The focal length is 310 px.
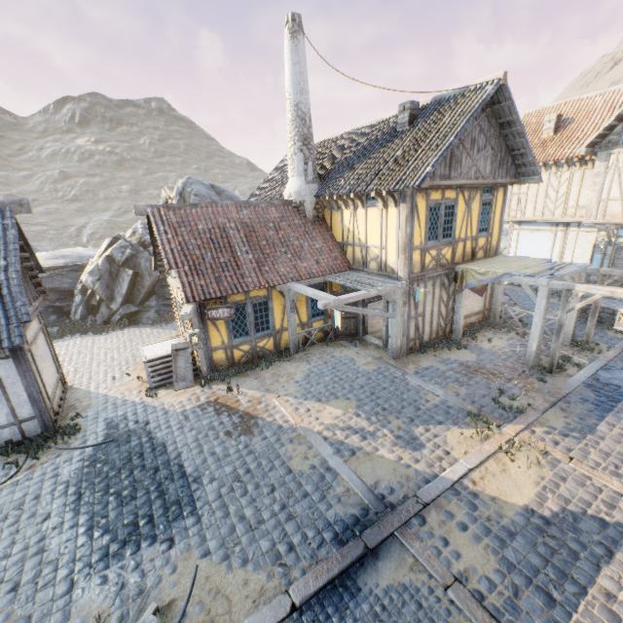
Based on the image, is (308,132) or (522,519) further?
(308,132)

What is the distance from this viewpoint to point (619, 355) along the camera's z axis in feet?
35.4

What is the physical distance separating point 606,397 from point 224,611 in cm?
1057

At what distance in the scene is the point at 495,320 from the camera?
13.8 m

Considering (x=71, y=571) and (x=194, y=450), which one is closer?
(x=71, y=571)

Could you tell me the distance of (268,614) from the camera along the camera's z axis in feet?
14.6

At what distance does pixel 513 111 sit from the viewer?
398 inches

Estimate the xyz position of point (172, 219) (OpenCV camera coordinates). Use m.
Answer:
(-4.76, -3.15, 10.68)

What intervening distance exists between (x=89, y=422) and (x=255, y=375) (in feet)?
16.2

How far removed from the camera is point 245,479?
6781 millimetres

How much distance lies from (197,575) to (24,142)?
104 metres

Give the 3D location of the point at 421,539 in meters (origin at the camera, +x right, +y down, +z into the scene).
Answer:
(1.91, 3.94, 5.37)

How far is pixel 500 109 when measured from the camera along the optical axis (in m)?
10.3

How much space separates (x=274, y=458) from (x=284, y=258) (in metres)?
7.11

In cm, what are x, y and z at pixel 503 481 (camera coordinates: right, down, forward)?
(393, 347, 636)

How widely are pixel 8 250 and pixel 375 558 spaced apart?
10.5 meters

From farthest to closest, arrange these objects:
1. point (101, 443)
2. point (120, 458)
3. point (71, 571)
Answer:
point (101, 443) > point (120, 458) > point (71, 571)

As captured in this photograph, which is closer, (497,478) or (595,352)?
(497,478)

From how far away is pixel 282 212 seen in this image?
12836 mm

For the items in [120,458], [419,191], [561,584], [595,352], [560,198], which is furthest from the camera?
[560,198]

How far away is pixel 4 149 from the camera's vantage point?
221 ft

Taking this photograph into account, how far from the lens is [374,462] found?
7004 millimetres

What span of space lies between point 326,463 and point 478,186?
1080 centimetres
